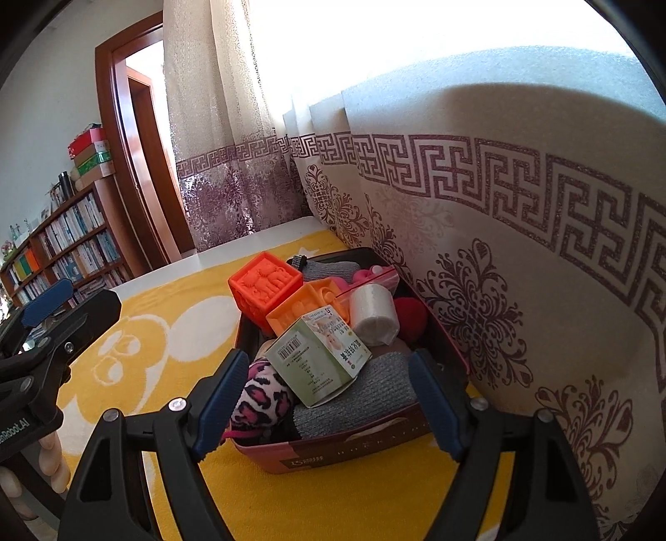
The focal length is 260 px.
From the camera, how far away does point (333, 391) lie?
0.506 feet

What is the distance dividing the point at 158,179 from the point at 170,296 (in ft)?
7.67

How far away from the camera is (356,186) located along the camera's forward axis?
1.155 ft

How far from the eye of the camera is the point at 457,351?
0.548 feet

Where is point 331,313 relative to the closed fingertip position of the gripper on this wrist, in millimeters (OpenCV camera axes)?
(2, -16, 45)

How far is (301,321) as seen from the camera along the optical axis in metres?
0.15

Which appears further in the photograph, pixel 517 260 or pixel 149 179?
pixel 149 179

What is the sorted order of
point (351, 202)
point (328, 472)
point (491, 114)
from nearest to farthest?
point (491, 114) → point (328, 472) → point (351, 202)

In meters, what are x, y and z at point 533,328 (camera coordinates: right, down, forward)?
(0.130, 0.028, 0.120)

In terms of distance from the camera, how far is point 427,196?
17.6cm

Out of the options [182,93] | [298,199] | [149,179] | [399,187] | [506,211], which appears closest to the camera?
[506,211]

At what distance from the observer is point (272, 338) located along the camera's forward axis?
241 mm

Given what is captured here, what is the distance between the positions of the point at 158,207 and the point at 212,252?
1.26 meters

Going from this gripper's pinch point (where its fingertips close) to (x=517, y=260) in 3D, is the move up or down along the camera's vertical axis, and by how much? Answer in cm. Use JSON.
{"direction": "up", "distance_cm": 5.1}

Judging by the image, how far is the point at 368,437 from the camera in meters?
0.14

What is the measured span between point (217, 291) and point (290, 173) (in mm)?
398

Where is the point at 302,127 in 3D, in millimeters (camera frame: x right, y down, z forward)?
(-50, -314, 442)

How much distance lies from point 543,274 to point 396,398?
116 millimetres

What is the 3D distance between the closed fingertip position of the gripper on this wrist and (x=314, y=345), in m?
0.03

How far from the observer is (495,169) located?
11.5 cm

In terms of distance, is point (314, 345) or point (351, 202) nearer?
point (314, 345)

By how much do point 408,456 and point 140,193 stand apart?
1.75 meters

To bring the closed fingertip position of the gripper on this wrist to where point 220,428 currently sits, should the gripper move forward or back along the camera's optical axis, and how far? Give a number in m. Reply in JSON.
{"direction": "back", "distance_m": 0.054}

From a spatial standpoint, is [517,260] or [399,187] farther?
[399,187]

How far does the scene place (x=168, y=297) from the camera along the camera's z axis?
18.32 inches

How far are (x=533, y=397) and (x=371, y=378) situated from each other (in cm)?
12.5

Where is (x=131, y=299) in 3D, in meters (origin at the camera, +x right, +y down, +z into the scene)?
(-0.487, 0.038, 0.496)
